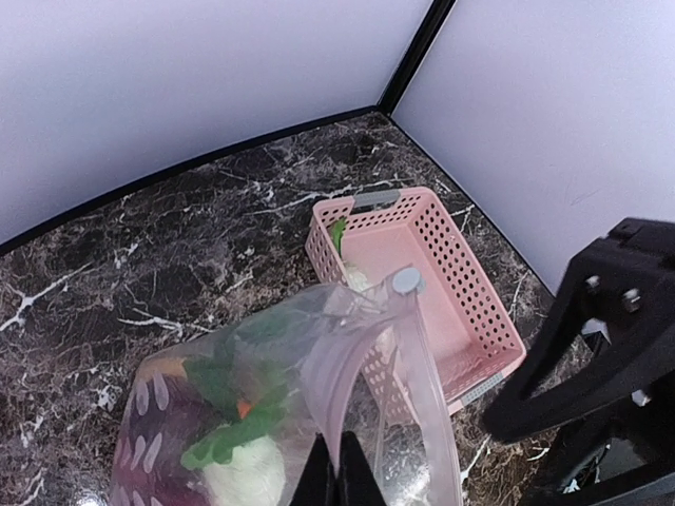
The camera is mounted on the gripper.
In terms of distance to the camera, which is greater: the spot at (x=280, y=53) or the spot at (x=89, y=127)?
My answer is the spot at (x=280, y=53).
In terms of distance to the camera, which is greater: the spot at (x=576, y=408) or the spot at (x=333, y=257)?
My answer is the spot at (x=333, y=257).
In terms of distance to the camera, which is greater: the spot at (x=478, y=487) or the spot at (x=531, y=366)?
My answer is the spot at (x=478, y=487).
